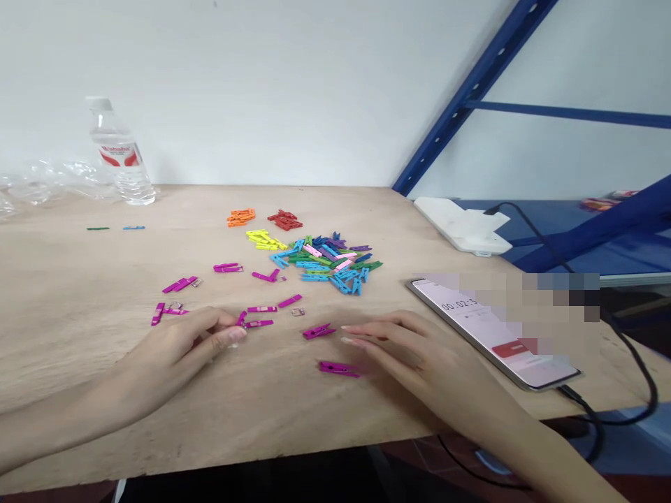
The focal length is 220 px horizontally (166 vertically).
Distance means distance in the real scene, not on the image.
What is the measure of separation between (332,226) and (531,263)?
31.9 centimetres

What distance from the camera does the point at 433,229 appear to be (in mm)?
556

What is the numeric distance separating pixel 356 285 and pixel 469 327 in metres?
0.129

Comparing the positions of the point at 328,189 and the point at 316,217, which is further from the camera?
the point at 328,189

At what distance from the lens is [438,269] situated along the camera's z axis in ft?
1.405

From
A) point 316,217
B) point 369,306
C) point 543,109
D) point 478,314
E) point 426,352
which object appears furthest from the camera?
point 543,109

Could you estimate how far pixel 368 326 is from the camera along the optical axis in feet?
0.764

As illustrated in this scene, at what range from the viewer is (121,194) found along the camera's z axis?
334 millimetres

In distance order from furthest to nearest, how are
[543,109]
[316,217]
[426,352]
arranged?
1. [543,109]
2. [316,217]
3. [426,352]

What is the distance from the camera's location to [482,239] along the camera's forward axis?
502mm

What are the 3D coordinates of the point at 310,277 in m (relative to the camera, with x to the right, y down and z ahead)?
(-0.036, 0.048, 0.322)

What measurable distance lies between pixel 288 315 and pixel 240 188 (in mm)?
435

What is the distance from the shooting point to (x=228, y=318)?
189 millimetres

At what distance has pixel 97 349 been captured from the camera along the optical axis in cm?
16.3

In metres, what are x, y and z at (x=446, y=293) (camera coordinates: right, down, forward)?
(0.137, 0.073, 0.373)

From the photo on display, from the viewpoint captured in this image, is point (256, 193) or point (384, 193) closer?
point (256, 193)

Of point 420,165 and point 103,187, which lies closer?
point 103,187

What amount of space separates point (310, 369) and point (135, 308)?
21.3cm

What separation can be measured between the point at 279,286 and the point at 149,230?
26.2cm

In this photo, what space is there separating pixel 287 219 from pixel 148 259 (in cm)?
26.4

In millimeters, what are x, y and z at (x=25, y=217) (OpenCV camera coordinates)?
(-532, -80, 234)

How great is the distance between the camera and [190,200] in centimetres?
41.0

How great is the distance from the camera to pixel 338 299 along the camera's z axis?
0.311 meters
